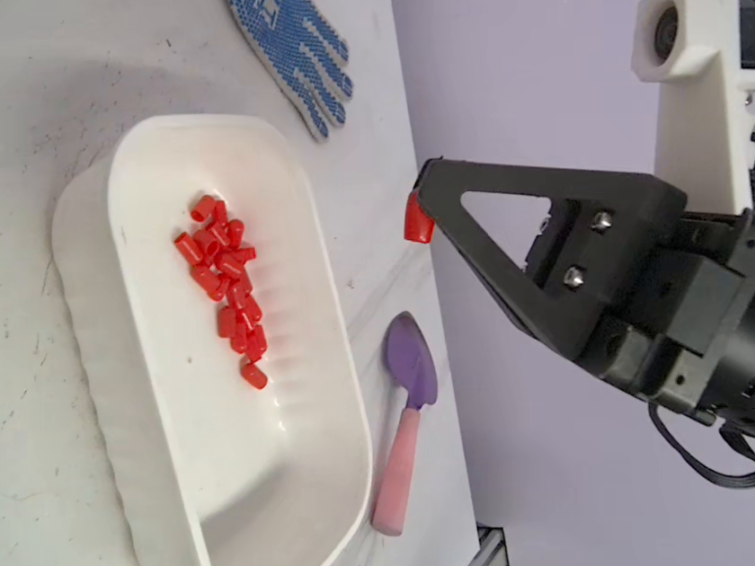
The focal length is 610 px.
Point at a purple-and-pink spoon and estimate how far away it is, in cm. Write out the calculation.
Pixel: (407, 349)
Edges: (398, 534), (414, 320)
Apparent span = sqrt((414 - 398)**2 + (534 - 320)**2) = 215 px
Actual span ~ 19.7 cm
Distance = focal length * actual span / apparent span = 610 * 19.7 / 215 = 55.9 cm
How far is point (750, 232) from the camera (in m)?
0.191
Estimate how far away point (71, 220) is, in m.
0.287
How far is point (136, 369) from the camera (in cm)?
27.1
